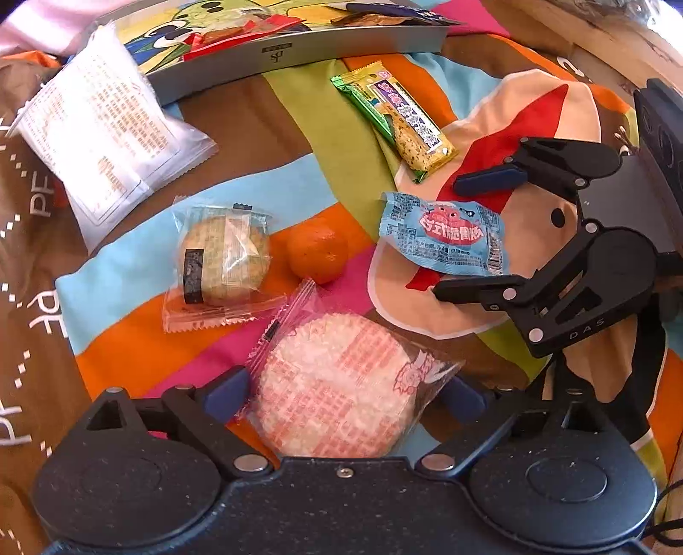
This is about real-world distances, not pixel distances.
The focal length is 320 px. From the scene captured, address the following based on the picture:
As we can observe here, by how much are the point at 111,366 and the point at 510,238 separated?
0.263 meters

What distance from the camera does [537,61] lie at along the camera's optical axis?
0.227 meters

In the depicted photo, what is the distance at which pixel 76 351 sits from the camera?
0.417 feet

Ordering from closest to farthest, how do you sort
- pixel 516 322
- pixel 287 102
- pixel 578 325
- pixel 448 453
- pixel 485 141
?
pixel 448 453
pixel 578 325
pixel 516 322
pixel 287 102
pixel 485 141

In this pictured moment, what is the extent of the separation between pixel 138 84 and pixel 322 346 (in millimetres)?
186

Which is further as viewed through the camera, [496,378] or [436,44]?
[436,44]

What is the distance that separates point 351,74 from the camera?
21.0cm

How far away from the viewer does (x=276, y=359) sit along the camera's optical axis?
13.9 centimetres

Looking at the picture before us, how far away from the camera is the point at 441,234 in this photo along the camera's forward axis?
18.9 centimetres

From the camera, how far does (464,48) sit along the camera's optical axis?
25.1 centimetres

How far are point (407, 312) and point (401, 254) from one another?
0.148 ft

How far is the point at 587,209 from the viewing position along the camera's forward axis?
0.452 ft

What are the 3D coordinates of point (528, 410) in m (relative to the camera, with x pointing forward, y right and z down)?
(0.078, 0.054, 0.034)

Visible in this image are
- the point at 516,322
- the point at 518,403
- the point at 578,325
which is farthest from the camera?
the point at 516,322

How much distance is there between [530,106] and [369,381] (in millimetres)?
284

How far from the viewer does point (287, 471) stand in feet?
0.190

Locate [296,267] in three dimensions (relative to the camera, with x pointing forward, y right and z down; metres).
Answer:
(0.172, -0.026, -0.015)

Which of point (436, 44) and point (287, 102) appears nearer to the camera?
point (287, 102)

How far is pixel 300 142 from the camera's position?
0.658ft

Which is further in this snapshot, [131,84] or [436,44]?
[436,44]

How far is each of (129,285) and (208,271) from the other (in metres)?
0.053

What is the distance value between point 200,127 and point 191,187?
5.5cm

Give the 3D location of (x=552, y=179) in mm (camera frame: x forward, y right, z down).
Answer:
(166, 135, -75)
